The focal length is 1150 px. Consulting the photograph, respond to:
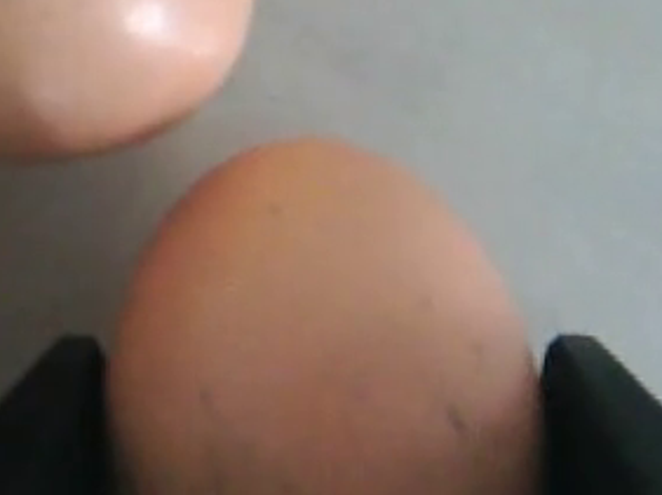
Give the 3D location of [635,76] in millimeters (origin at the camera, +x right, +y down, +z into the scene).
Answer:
(39, -22, 146)

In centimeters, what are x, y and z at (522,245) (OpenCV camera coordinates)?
(2.4, 0.0, 14.6)

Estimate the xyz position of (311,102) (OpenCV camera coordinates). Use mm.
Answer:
(-2, -17, 138)

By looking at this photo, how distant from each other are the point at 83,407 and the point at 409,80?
0.191 feet

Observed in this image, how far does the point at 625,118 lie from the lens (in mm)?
147

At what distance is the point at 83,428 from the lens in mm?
105

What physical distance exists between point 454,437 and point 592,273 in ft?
0.180

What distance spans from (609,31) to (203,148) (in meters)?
0.053

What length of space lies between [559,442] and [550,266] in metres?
0.040

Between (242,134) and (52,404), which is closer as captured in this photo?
(52,404)

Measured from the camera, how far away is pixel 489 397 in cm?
10.3

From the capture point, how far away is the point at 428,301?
0.341ft

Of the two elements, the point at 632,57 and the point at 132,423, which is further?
the point at 632,57

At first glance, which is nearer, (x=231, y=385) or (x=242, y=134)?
(x=231, y=385)

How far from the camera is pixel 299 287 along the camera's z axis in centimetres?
10.2

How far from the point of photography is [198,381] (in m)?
0.101

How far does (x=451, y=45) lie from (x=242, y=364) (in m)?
0.058

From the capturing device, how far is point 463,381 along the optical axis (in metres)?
0.102

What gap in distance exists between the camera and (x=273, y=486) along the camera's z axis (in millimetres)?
98

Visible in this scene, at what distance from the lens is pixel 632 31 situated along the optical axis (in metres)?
0.145

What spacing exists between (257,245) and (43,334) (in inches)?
1.74
